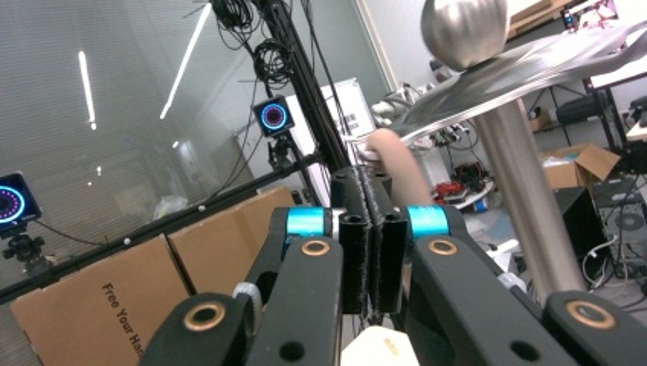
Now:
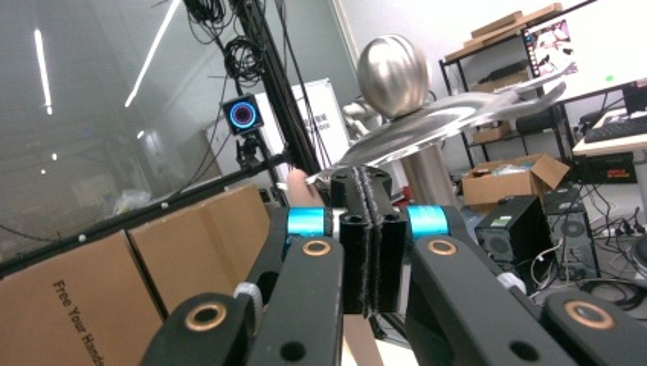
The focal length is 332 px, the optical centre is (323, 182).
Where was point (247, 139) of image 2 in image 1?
[279, 140]
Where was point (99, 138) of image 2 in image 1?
[138, 148]
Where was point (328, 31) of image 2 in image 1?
[353, 31]
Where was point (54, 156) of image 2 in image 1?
[98, 168]
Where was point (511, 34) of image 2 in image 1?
[548, 18]
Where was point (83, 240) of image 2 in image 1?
[128, 243]
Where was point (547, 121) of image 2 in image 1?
[591, 108]
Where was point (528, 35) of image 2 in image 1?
[569, 16]
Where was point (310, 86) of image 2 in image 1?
[338, 85]
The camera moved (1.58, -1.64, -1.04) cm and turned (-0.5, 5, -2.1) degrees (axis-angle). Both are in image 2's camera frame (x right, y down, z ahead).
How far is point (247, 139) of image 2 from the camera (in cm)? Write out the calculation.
Same point in image 1: (279, 140)
Lens distortion: small
Corrected for the turn = (279, 140) rotated by (0.5, -5, 2.1) degrees = (251, 134)
Shift in y = 134 − 139 = -5 px, too small to triangulate
Estimated depth ≈ 128.3 cm
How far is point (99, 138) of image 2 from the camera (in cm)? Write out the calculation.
Same point in image 1: (138, 148)
Lens distortion: small
Corrected for the turn = (138, 148) rotated by (0.5, -5, 2.1) degrees = (99, 135)
Shift in y = 135 − 138 = -3 px, too small to triangulate
Estimated depth ≈ 236.9 cm
